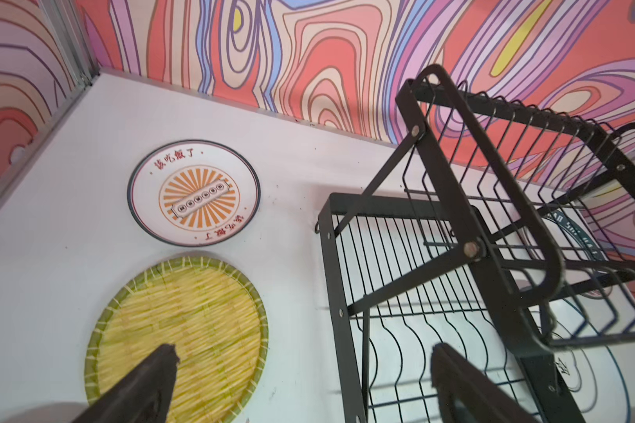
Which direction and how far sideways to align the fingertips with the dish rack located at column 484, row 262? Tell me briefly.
Around 0.106 m right.
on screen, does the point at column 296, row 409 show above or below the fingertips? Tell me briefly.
In the image, the point at column 296, row 409 is below the fingertips.
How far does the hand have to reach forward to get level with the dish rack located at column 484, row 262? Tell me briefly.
I'd say 0.060 m.
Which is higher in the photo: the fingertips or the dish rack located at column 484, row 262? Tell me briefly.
In the photo, the dish rack located at column 484, row 262 appears higher than the fingertips.
